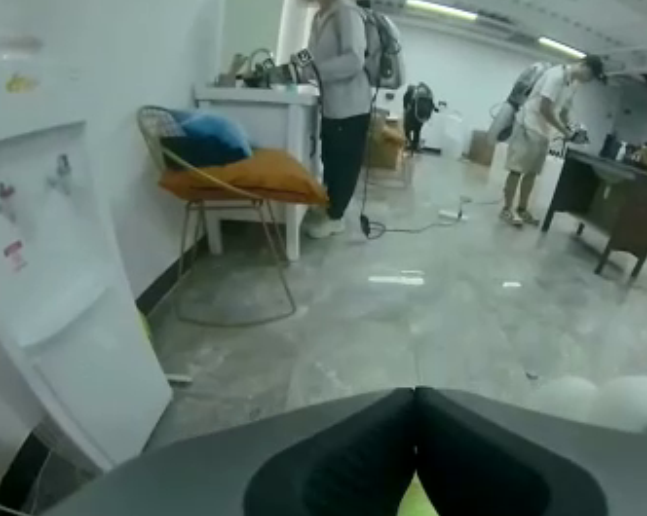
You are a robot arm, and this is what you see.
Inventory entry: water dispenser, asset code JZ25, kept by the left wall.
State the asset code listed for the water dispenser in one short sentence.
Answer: The water dispenser's asset code is JZ25.
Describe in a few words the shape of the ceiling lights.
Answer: Long, thin strips
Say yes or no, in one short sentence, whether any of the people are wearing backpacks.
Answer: Yes, people in the room are wearing backpacks.
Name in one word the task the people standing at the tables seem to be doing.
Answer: Manipulation
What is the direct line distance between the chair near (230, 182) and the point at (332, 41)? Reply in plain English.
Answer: I'd say 0.88 m.
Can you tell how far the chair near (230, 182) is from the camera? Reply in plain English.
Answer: I'd say 0.89 m.
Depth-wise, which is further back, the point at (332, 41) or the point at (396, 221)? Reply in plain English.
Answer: The point at (396, 221) is the farther one.
